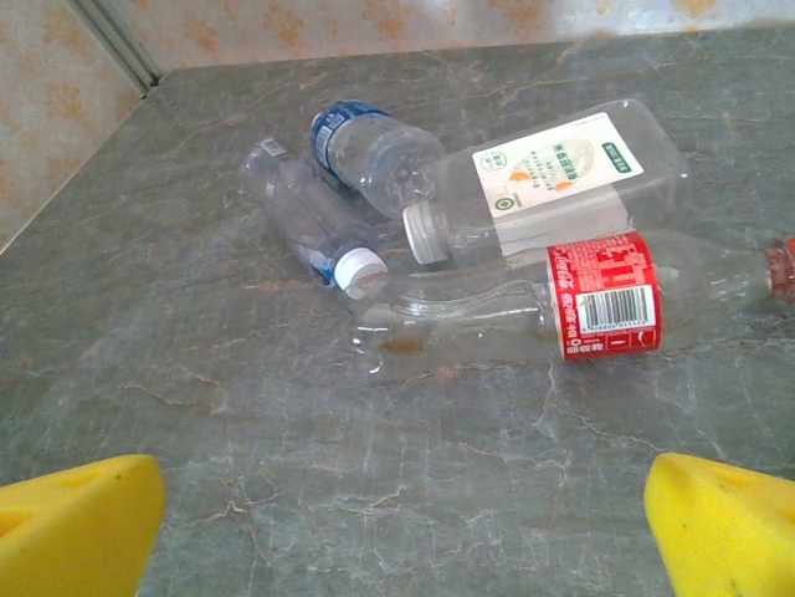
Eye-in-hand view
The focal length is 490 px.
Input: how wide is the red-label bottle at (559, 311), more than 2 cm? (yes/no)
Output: yes
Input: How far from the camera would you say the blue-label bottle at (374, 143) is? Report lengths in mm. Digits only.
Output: 324
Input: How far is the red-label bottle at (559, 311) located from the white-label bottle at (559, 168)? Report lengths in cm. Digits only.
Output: 10.3
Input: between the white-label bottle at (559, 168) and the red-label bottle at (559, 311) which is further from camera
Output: white-label bottle
